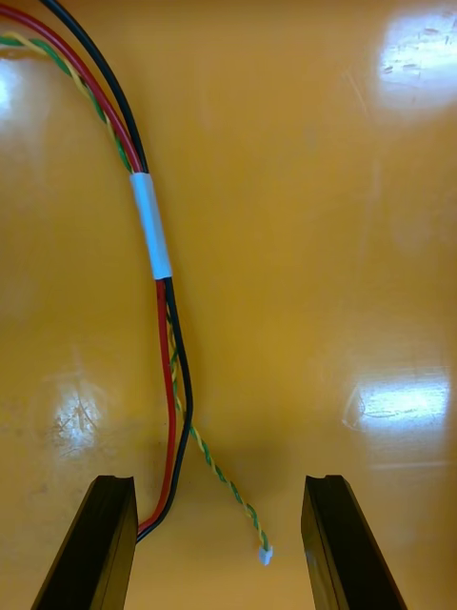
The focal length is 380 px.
Question: Can you tell how far point (400,194) is from the camera (inches)? Roughly is fine. Just the number.
Answer: 3

Question: What's the distance from my viewpoint to the white sleeve at (153,230) (inches)? Roughly is fine. Just the number.
Answer: 3

Question: Are the camera and point (162,559) separated by more than 2.6in? (yes/no)
Answer: yes

Question: Can you tell me which is farther away, point (405,594) or point (110,323)?
Answer: point (405,594)

Question: For the log: distance between point (110,323) and the white sleeve at (153,230) (inches)? Roughly is fine. Just the number.
Answer: 1

Question: Depth of point (203,209) from the viewer (inches)? Roughly is fine. Just the number.
Answer: 3

Question: Depth reading at point (322,348) (inches)? Roughly is fine. Just the number.
Answer: 4

Question: In this picture, how far from the camera is point (189,377) (inches)? Roughly is fine. Just the number.
Answer: 4

